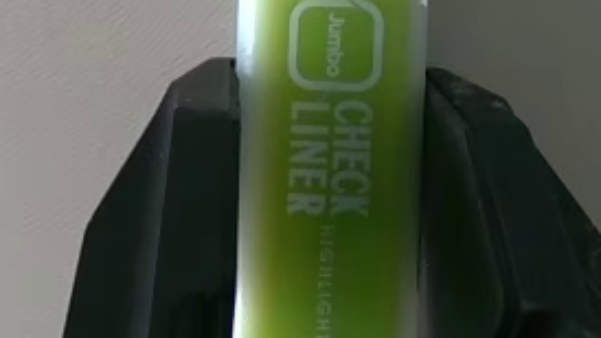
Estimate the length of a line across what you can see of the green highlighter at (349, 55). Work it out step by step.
Physical span ≈ 2.3 cm
Edges: (237, 51), (423, 58)
Apparent span = √((423 - 237)² + (58 - 51)²) = 186 px
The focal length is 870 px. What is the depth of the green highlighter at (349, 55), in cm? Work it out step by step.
Distance = focal length · physical span / apparent span = 870 · 2.3 / 186 = 10.8 cm
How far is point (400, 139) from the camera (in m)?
0.108
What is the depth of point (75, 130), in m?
0.132
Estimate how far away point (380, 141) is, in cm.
10.8
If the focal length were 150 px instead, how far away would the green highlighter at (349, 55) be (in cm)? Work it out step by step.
Distance = focal length · physical span / apparent span = 150 · 2.3 / 186 = 1.9 cm
